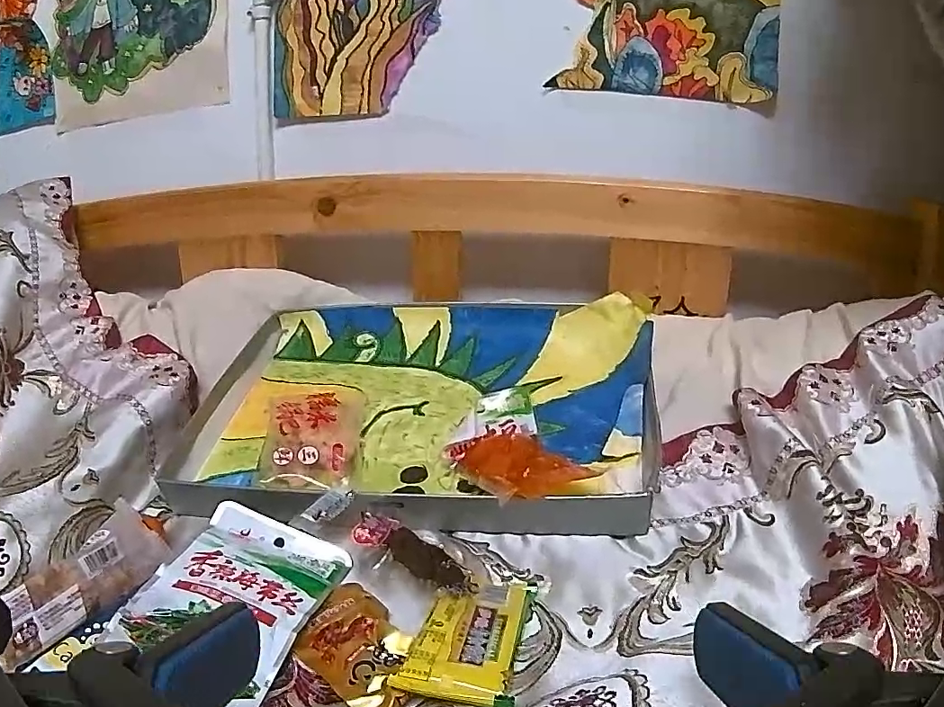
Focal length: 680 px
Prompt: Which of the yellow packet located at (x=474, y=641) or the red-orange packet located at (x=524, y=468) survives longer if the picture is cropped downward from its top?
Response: the yellow packet

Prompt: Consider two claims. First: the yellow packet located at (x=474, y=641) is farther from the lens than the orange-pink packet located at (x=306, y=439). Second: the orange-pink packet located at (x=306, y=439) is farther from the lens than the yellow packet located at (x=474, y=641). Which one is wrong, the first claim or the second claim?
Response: the first claim

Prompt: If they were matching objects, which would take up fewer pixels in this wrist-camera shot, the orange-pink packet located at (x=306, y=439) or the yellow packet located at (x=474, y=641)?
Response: the orange-pink packet

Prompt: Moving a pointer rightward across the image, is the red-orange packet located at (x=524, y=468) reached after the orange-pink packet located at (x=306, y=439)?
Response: yes

